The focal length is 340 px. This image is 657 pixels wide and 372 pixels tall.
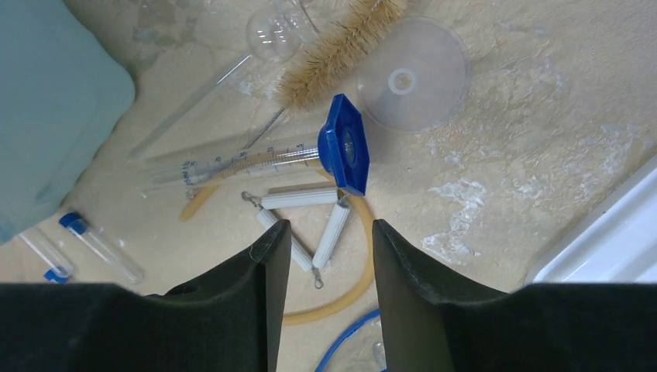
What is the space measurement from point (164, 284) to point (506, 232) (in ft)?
0.909

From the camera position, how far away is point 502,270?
0.714 feet

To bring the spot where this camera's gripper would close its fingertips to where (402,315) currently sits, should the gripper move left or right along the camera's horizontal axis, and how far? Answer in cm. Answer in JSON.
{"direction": "right", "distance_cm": 1.9}

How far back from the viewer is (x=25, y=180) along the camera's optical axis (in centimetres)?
20.5

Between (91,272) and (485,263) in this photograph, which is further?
(91,272)

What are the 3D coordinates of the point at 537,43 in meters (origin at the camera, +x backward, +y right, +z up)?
(-0.174, 0.106, 0.077)

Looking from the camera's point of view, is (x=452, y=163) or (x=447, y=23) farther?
(x=452, y=163)

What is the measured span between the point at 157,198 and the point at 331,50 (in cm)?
17.9

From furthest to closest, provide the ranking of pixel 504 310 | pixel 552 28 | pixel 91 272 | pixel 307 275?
1. pixel 91 272
2. pixel 307 275
3. pixel 552 28
4. pixel 504 310

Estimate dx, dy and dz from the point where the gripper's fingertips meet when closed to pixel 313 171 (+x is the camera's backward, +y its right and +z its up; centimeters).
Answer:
(-7.6, -1.3, 2.9)

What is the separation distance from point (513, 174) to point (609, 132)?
0.168ft

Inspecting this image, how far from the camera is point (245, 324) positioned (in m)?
0.073

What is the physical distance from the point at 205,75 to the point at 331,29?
0.090 metres

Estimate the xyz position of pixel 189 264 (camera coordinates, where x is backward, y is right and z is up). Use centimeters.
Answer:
(-28.0, -12.2, -6.1)

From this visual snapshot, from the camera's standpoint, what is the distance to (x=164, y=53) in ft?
0.736

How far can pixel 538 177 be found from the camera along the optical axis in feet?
0.637

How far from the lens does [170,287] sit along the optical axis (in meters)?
0.294

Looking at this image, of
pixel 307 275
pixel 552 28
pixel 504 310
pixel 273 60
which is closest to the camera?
pixel 504 310

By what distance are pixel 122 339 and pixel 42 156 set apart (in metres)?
0.225

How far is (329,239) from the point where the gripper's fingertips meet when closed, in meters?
0.080

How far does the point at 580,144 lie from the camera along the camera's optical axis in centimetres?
18.4

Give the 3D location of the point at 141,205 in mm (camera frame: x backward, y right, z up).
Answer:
(-272, -157, -12)

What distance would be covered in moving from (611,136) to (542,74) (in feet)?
0.165

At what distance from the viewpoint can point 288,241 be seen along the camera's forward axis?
0.134m

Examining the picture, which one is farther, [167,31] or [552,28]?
[167,31]

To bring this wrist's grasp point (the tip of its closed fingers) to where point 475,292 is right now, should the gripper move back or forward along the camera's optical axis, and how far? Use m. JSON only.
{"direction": "back", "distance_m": 0.078}

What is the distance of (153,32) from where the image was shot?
221 mm
